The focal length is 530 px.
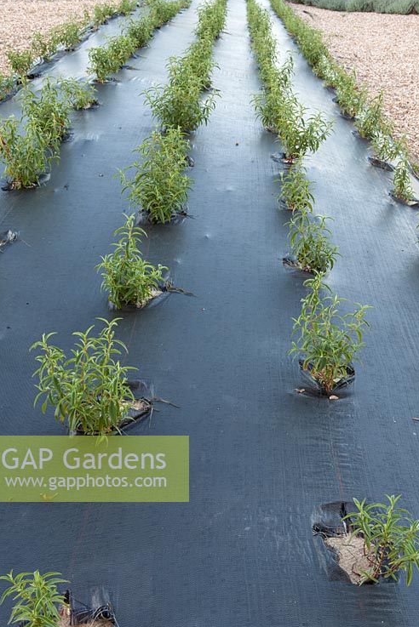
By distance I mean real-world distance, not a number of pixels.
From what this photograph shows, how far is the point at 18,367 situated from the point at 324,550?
163cm

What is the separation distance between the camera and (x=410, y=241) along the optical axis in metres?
3.85

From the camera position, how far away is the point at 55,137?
4.45m

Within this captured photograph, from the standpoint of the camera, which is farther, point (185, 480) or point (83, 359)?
point (83, 359)

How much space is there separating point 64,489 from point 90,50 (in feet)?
21.3

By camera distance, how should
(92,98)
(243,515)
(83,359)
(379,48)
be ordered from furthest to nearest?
(379,48), (92,98), (83,359), (243,515)

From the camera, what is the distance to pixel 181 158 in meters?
4.11

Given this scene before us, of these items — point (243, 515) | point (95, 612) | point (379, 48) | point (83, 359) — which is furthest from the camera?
point (379, 48)

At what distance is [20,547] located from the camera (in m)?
1.88

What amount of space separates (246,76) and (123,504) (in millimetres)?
6703

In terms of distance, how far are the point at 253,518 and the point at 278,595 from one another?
0.29 metres

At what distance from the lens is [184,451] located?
7.43 feet

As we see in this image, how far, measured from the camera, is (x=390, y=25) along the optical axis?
13.5m

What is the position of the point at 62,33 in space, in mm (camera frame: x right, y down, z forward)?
(-2218, -4231, 7904)

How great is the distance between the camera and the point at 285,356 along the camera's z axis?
2.74 m

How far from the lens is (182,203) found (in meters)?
3.95

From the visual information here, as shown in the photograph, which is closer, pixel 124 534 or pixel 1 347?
pixel 124 534

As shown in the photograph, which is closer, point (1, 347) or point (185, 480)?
point (185, 480)

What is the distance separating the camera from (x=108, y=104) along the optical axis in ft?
19.2

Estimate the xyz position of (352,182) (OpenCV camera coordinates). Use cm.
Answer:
(128, -117, 466)

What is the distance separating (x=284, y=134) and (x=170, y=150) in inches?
50.5

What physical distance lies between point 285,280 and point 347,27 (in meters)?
12.3

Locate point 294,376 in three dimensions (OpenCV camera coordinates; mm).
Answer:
(423, 314, 2624)
